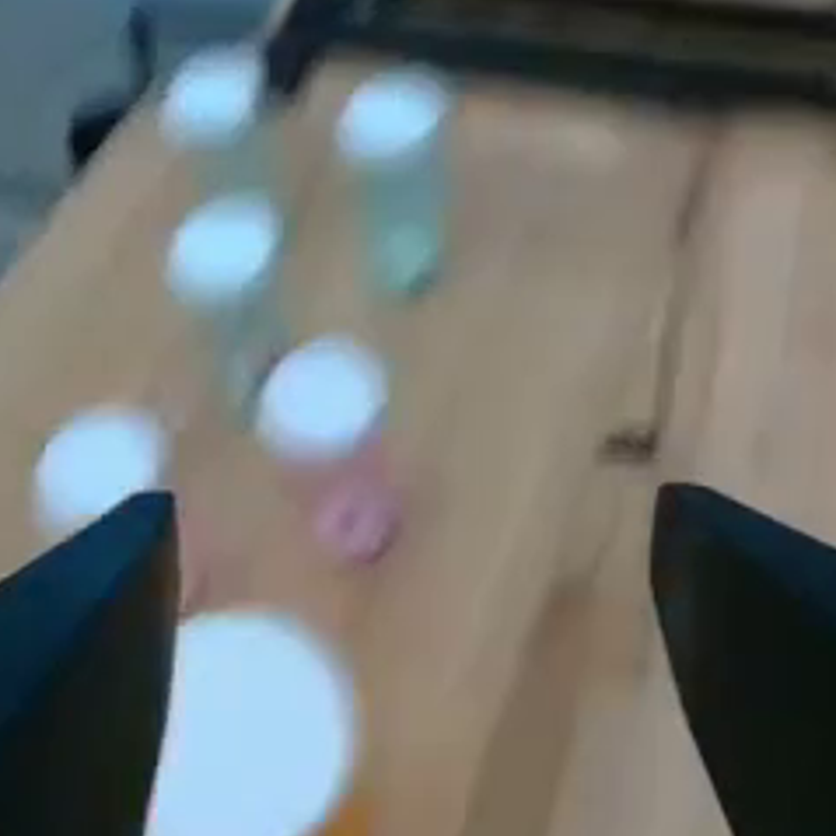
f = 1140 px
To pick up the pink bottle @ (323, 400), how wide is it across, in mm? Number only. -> 23
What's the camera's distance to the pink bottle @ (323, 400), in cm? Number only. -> 25
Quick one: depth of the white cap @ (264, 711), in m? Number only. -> 0.20
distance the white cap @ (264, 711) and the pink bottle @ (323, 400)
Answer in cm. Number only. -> 7
